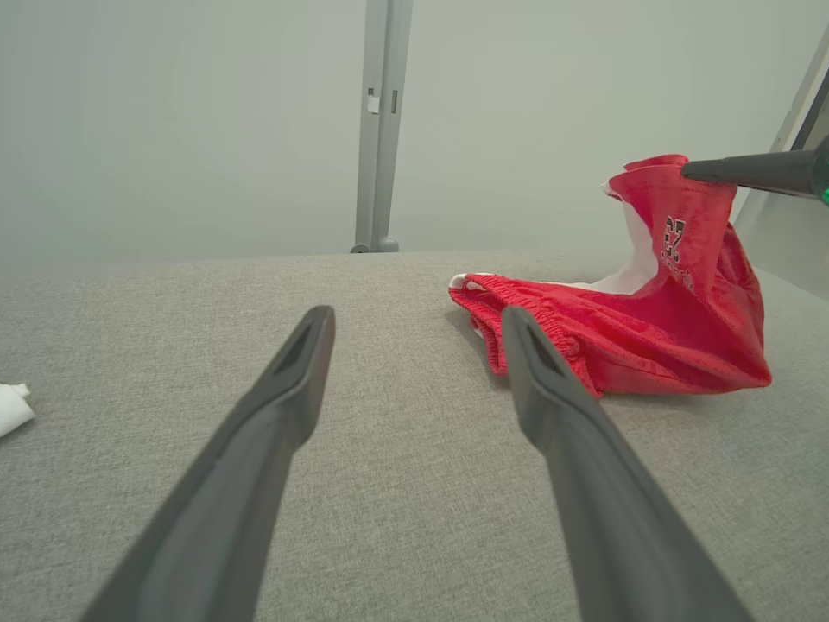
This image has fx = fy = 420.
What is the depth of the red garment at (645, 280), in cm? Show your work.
Real size: about 18.7 cm
Opposite edges: (464, 308), (750, 265)
Apparent size = sqrt((750 - 464)^2 + (308 - 265)^2) = 289 px
Distance from the camera = focal length * real size / apparent size = 420 * 18.7 / 289 = 27.2 cm
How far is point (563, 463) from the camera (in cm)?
7.2
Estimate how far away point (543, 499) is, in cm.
21.7
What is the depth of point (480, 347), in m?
0.318
